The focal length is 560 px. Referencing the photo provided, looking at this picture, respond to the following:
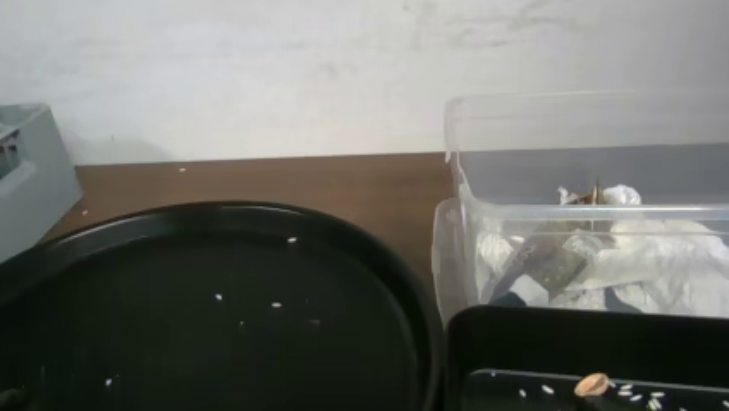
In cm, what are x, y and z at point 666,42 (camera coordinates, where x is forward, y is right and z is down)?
(56.2, 28.1, -15.3)

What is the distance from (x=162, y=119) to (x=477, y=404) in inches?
18.73

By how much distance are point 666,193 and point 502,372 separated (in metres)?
0.283

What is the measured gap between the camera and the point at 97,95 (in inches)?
24.06

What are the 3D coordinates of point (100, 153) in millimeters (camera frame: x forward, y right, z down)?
(647, -321, -63)

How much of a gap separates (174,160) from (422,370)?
1.435 feet

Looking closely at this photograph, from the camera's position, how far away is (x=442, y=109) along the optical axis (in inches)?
23.68

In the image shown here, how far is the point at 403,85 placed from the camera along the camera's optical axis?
1.939 ft

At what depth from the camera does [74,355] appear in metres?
0.354

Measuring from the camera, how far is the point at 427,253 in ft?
1.479

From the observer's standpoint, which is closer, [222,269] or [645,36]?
[222,269]

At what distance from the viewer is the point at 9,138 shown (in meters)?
0.471

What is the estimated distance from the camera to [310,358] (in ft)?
1.134

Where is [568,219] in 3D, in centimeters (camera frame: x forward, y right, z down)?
(29.3, 10.1, 0.7)

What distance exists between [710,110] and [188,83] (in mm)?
530

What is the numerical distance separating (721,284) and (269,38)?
0.439 meters

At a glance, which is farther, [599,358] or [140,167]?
[140,167]

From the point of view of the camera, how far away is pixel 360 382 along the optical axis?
0.327 meters

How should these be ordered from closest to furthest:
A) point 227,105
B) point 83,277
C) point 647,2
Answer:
1. point 83,277
2. point 647,2
3. point 227,105

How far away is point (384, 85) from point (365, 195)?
0.126 m

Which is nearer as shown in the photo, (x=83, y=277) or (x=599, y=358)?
(x=599, y=358)

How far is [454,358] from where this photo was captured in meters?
0.313

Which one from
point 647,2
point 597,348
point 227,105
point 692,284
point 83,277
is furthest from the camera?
point 227,105
